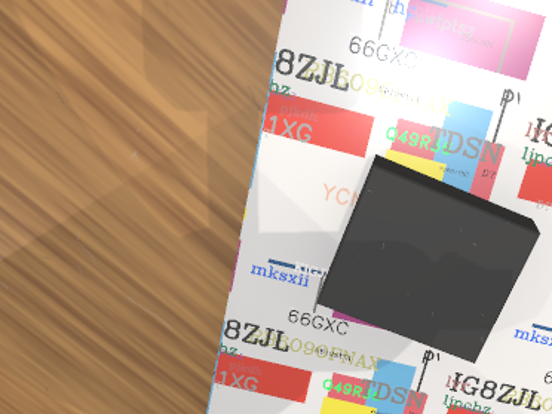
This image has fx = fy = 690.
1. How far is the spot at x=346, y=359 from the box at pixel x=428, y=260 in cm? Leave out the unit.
7.0
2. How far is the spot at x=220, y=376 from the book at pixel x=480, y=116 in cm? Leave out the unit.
16.5
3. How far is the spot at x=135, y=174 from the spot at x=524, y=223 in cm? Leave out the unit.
16.7
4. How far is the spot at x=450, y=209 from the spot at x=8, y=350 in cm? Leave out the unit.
22.2
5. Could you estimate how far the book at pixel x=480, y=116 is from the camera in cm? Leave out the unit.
27.0
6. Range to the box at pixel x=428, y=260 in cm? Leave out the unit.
26.8
